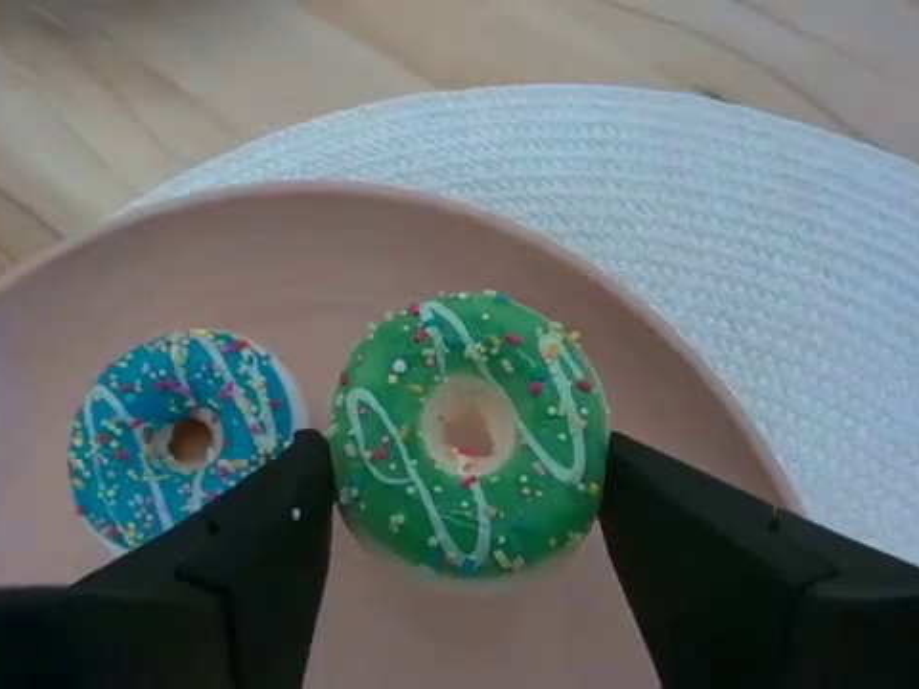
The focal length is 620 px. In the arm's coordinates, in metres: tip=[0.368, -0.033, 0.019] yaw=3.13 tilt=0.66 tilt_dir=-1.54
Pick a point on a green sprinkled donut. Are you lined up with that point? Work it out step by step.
Green sprinkled donut: at (466, 431)
Spot straight below the gripper: (459, 456)
Error right in the image ≈ 0.000 m
Error up in the image ≈ 0.002 m
Image right, in the arm's axes = (cos(yaw), sin(yaw)) = (cos(3.13), sin(3.13)) = (-1.000, 0.012)
Image up, in the arm's axes = (-sin(yaw), cos(yaw)) = (-0.012, -1.000)
Move = error right × image right + error up × image up = 0.000 × (-1.000, 0.012) + 0.002 × (-0.012, -1.000) = (0.000, -0.002) m
Goal = tip + move = (0.368, -0.033) + (0.000, -0.002) = (0.368, -0.035) m
Distance to move = √(0.000² + (-0.002)²) = 0.002 m
Lined up (within 0.02 m)? 0.002 < 0.02, so yes
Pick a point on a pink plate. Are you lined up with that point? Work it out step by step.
Pink plate: at (23, 364)
Spot straight below the gripper: (459, 456)
Error right in the image ≈ -0.091 m
Error up in the image ≈ 0.021 m
Image right, in the arm's axes = (cos(yaw), sin(yaw)) = (cos(3.13), sin(3.13)) = (-1.000, 0.012)
Image up, in the arm's axes = (-sin(yaw), cos(yaw)) = (-0.012, -1.000)
Move = error right × image right + error up × image up = -0.091 × (-1.000, 0.012) + 0.021 × (-0.012, -1.000) = (0.091, -0.022) m
Goal = tip + move = (0.368, -0.033) + (0.091, -0.022) = (0.459, -0.055) m
Distance to move = √(0.091² + (-0.022)²) = 0.094 m
Lined up (within 0.02 m)? 0.094 ≥ 0.02, so no
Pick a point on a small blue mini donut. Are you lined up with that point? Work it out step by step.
Small blue mini donut: at (184, 439)
Spot straight below the gripper: (459, 456)
Error right in the image ≈ -0.053 m
Error up in the image ≈ 0.004 m
Image right, in the arm's axes = (cos(yaw), sin(yaw)) = (cos(3.13), sin(3.13)) = (-1.000, 0.012)
Image up, in the arm's axes = (-sin(yaw), cos(yaw)) = (-0.012, -1.000)
Move = error right × image right + error up × image up = -0.053 × (-1.000, 0.012) + 0.004 × (-0.012, -1.000) = (0.053, -0.005) m
Goal = tip + move = (0.368, -0.033) + (0.053, -0.005) = (0.421, -0.038) m
Distance to move = √(0.053² + (-0.005)²) = 0.053 m
Lined up (within 0.02 m)? 0.053 ≥ 0.02, so no
